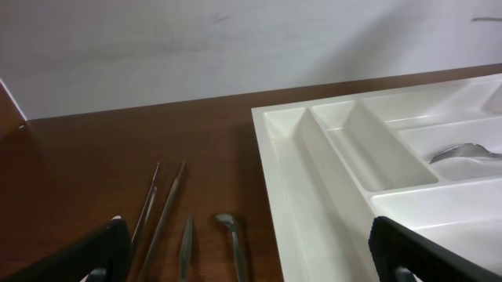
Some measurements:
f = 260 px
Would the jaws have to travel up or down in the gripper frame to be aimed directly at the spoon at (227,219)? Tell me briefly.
The gripper should go down.
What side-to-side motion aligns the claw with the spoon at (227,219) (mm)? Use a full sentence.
The left-right offset of the spoon at (227,219) with respect to the end effector is 28 mm left.
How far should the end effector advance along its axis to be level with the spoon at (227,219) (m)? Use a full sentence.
Projected onto the approach axis, the distance from the fingertips to the spoon at (227,219) comes to 0.157 m.
